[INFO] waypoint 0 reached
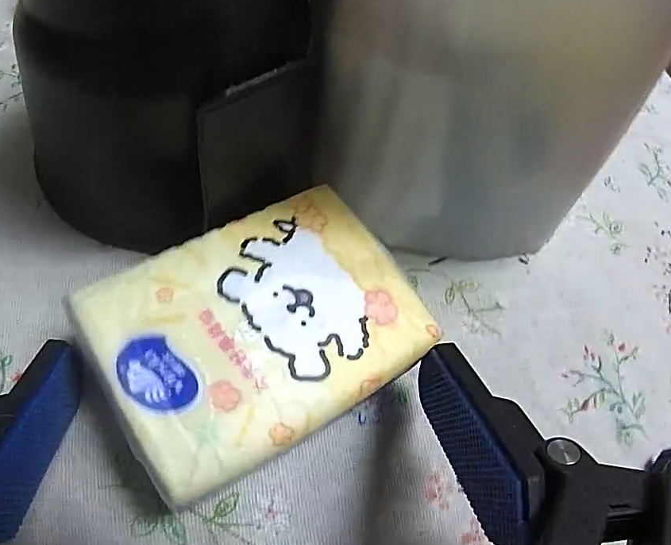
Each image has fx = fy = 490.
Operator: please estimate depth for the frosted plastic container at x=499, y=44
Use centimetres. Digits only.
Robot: 9.3
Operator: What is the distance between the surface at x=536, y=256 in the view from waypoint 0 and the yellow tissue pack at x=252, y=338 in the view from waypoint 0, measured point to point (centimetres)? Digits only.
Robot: 11.8
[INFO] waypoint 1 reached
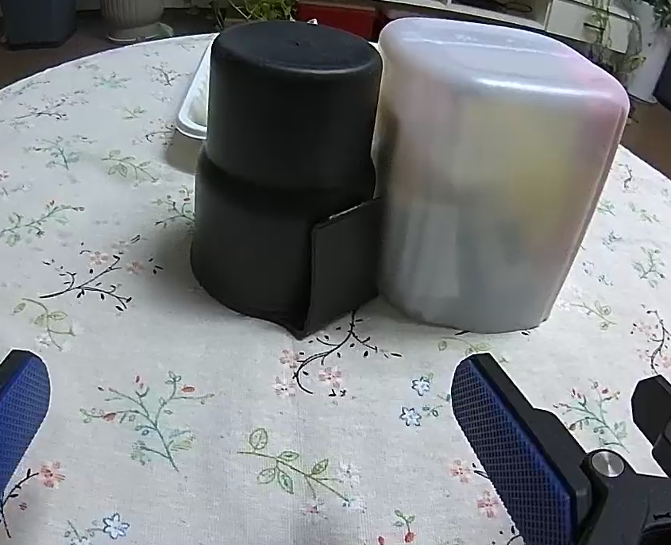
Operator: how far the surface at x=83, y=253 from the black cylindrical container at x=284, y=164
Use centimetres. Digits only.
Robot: 12.4
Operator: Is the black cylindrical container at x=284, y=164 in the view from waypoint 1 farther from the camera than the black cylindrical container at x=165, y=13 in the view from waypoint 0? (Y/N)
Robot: Y
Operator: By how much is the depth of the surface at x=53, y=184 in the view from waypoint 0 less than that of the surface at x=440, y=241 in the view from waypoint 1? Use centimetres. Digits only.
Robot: 7.9
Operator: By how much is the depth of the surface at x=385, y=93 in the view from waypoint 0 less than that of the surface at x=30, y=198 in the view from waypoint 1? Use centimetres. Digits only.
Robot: 13.9
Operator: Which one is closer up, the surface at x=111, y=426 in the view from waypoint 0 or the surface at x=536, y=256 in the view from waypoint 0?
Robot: surface at x=111, y=426 in the view from waypoint 0
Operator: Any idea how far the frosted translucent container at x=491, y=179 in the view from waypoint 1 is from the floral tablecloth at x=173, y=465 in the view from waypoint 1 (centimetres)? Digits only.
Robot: 15.8
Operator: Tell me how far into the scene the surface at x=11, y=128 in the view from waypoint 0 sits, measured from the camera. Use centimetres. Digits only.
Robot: 13.8
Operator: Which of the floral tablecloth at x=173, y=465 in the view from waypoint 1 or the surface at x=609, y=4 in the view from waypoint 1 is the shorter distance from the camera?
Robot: floral tablecloth at x=173, y=465 in the view from waypoint 1
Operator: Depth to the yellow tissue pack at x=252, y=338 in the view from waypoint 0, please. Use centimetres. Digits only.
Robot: 10.1
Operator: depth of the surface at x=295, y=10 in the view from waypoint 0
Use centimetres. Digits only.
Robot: 9.7
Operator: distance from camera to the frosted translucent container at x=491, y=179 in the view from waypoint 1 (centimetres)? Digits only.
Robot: 18.0
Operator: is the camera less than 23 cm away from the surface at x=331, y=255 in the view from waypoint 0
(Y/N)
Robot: Y
